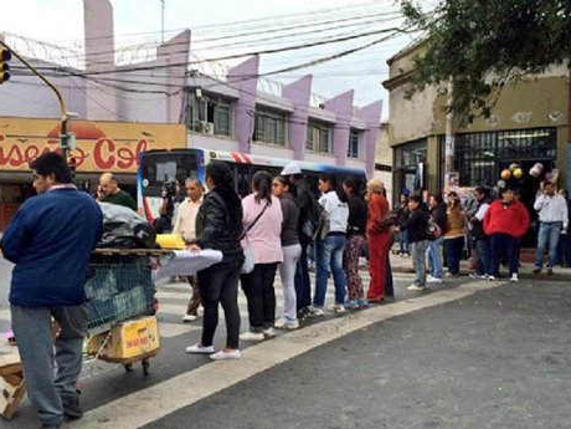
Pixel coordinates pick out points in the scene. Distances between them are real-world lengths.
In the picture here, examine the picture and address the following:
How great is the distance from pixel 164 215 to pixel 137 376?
6.03 metres

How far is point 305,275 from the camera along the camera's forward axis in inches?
326

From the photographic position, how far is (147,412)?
183 inches

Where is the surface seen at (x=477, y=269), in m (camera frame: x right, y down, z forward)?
(3.94, 1.12, 12.86)

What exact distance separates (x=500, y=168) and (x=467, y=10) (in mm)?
7176

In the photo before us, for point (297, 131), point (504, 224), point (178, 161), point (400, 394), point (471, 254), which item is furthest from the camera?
point (297, 131)

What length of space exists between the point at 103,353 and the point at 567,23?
788 cm

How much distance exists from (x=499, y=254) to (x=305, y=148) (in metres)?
30.7

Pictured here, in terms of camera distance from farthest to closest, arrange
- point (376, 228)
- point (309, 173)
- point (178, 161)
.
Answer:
point (309, 173), point (178, 161), point (376, 228)

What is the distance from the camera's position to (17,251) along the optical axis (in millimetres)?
3881

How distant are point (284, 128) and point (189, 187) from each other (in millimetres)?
33390

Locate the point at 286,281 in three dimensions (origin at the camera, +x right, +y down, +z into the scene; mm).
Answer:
(7, 790, 7399)

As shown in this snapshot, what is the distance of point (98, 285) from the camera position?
4.85 metres

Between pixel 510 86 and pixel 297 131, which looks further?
pixel 297 131

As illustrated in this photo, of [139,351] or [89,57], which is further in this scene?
[89,57]

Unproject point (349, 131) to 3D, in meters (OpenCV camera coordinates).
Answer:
(4.74, -6.17, 46.50)

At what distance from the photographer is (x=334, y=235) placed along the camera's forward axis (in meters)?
8.46

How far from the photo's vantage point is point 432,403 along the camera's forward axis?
4.81 meters

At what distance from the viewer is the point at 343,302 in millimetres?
8769

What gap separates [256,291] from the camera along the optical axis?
6.96 metres

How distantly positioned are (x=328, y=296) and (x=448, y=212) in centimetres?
369

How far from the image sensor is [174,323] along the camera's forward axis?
312 inches

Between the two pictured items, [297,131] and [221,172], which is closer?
[221,172]
